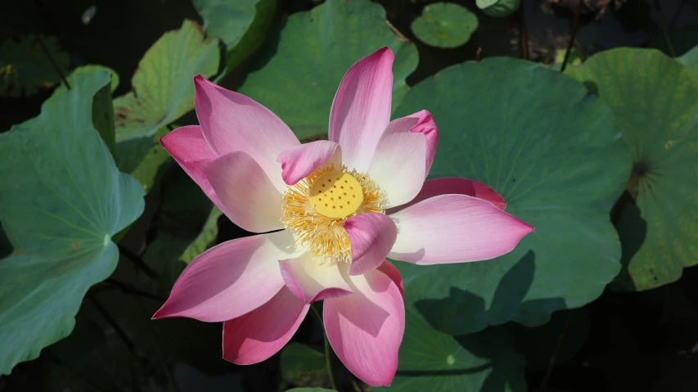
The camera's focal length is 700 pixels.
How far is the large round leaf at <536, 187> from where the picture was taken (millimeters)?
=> approximately 483 mm
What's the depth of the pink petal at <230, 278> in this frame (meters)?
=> approximately 0.360 m
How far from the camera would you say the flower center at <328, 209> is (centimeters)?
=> approximately 38.5 cm
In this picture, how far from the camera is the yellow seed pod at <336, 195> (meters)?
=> approximately 0.387 m
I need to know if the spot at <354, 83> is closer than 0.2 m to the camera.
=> no
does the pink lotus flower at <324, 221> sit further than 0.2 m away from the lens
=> yes
